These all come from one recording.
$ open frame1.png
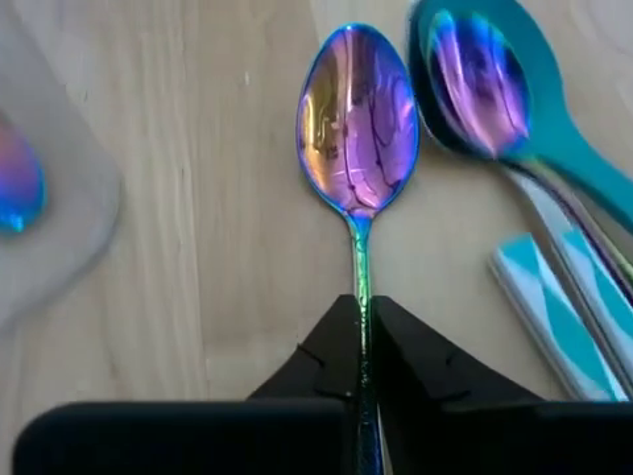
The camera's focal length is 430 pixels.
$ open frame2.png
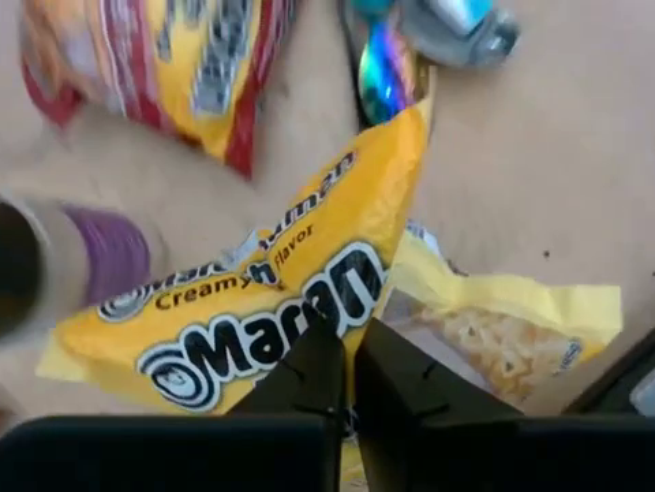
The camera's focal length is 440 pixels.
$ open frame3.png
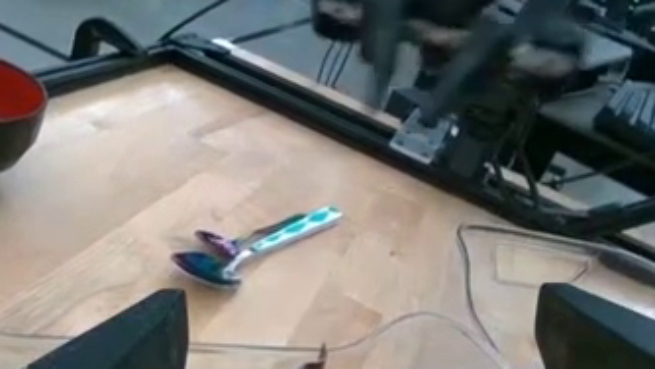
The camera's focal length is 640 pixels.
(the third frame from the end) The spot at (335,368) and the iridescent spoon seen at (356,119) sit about 5.8 centimetres from each other.
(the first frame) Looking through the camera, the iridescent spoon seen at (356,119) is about 9.9 centimetres away.
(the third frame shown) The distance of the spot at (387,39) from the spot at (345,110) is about 36.1 centimetres.
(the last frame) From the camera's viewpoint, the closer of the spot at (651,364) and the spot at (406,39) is the spot at (651,364).
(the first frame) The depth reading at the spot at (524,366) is 9.1 centimetres.
